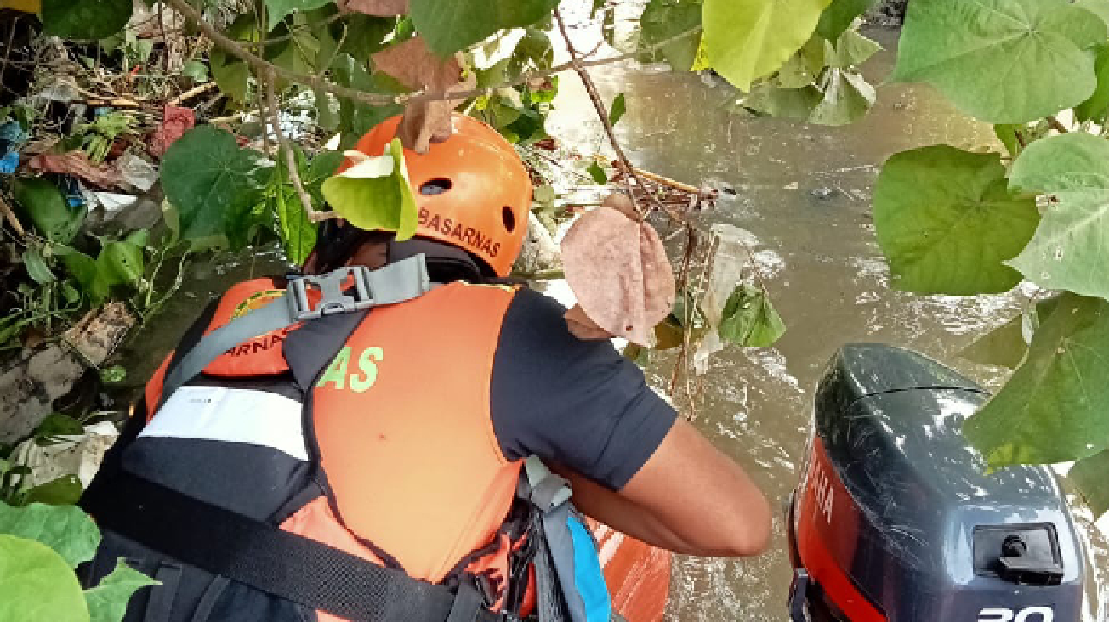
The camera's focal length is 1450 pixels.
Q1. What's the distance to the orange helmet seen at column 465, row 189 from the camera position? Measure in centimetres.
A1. ~173.2 centimetres

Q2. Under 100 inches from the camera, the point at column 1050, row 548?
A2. Yes

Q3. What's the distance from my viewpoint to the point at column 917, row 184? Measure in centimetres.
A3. ~103.6 centimetres

